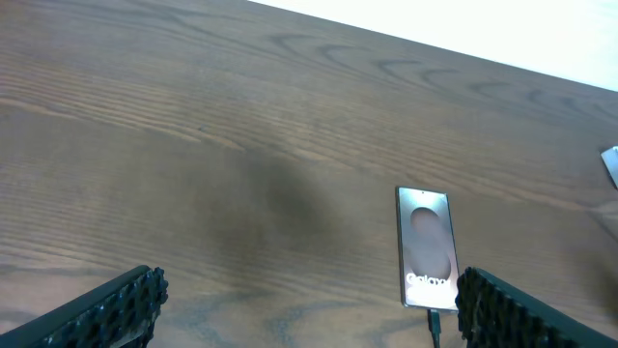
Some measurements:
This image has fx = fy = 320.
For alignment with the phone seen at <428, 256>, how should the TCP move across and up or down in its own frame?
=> 5.9 inches right; 7.9 inches down
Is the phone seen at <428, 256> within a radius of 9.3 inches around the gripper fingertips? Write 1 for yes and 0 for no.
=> 0
